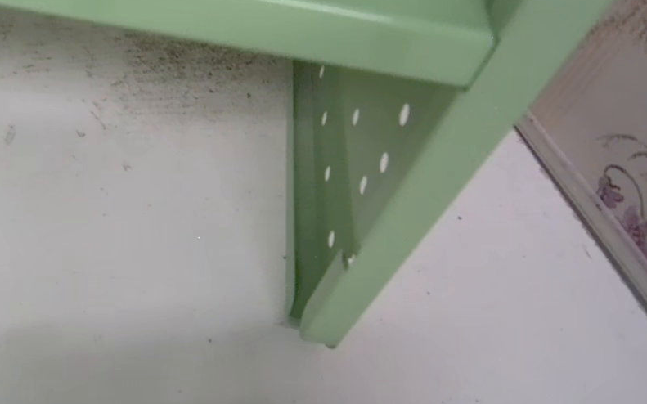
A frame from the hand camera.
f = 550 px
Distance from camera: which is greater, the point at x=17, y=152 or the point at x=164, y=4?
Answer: The point at x=17, y=152
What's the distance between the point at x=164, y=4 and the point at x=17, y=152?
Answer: 6 inches
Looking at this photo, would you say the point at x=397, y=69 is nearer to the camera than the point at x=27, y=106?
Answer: Yes
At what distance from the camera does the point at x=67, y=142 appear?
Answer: 8 inches
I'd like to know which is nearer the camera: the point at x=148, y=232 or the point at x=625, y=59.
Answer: The point at x=148, y=232
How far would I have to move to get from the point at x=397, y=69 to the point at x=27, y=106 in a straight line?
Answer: 7 inches
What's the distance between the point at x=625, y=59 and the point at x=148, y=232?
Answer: 11 inches
